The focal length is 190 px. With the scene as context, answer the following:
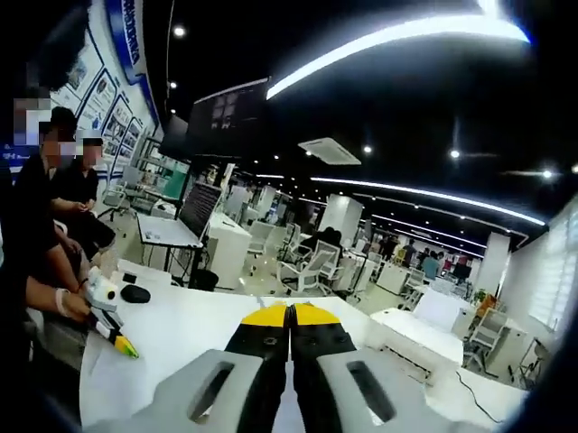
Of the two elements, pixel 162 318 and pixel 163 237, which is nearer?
pixel 162 318

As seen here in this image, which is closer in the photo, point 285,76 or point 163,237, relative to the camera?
point 163,237

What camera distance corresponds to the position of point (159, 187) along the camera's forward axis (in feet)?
12.887

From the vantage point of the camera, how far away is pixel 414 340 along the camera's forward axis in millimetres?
425

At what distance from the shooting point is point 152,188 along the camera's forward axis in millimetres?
3759

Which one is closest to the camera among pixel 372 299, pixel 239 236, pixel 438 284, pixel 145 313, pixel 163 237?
pixel 145 313

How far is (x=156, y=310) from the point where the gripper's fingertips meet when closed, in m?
0.534

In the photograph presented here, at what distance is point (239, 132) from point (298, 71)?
151.1cm

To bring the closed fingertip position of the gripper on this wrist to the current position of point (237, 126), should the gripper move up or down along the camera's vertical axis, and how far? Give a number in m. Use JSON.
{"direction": "up", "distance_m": 0.422}

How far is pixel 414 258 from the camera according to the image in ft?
16.783

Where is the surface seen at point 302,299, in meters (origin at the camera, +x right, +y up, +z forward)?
(0.069, -0.414, 0.923)

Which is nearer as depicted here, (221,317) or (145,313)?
(145,313)

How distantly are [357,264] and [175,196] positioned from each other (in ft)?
10.955

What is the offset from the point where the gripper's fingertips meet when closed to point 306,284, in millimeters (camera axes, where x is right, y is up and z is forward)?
(187, -709, 2000)

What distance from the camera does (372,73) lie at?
151.8 cm

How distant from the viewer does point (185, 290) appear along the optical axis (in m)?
0.590

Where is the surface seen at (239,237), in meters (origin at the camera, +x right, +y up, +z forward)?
(-0.561, -0.207, 2.085)

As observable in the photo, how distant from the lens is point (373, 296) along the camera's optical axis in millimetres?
3885

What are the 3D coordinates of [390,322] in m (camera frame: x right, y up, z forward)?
(0.370, -0.379, 0.550)

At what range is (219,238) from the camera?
78.24 inches

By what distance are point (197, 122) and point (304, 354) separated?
3.571ft

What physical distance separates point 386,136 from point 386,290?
4.085 m

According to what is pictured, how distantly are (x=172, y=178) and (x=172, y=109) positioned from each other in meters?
4.019

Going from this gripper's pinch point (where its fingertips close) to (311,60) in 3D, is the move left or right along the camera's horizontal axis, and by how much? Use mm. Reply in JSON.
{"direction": "right", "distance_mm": 194}

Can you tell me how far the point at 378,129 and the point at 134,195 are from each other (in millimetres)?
4800

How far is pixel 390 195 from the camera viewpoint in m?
4.919

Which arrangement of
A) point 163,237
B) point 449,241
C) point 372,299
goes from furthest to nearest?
point 449,241
point 372,299
point 163,237
